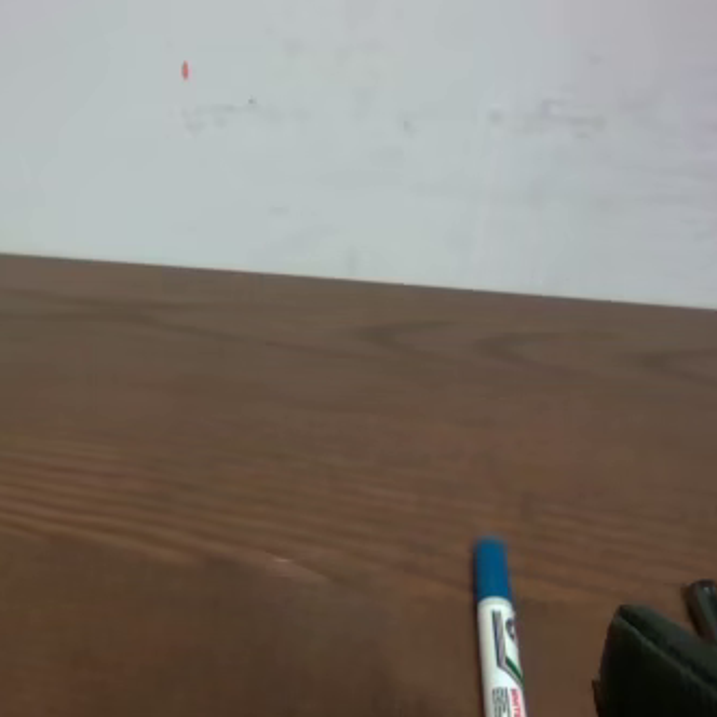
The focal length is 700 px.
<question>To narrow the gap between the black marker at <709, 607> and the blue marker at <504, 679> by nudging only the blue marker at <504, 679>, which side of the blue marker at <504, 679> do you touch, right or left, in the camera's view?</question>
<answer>left</answer>
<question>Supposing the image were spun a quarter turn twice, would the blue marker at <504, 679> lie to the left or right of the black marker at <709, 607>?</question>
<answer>right</answer>
